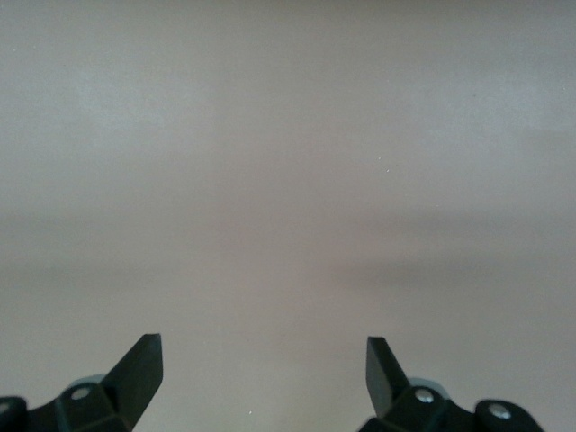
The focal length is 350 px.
The z-distance from the camera to point (x=83, y=18) is 47.8 cm.
In camera coordinates, point (x=524, y=348) has a depth of 58.5 cm.
Point (x=15, y=259) appears at a camera distance of 54.8 cm.
Looking through the camera, point (x=285, y=237) is about 54.5 cm away.
